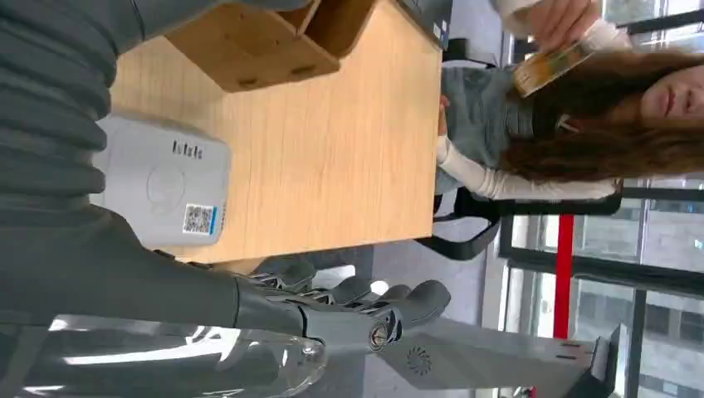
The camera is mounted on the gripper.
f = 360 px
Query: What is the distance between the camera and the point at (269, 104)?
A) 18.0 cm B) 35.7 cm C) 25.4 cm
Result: B
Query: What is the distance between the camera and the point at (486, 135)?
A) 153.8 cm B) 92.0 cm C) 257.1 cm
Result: B
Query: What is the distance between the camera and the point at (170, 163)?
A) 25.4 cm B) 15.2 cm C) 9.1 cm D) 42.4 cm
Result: A
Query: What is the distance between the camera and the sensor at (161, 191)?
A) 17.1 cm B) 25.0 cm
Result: B
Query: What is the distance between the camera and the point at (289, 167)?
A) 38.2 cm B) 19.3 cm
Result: A
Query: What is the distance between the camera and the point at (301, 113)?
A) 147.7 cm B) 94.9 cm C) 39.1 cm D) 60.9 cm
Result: C
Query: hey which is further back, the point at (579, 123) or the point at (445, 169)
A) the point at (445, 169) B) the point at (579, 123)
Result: A
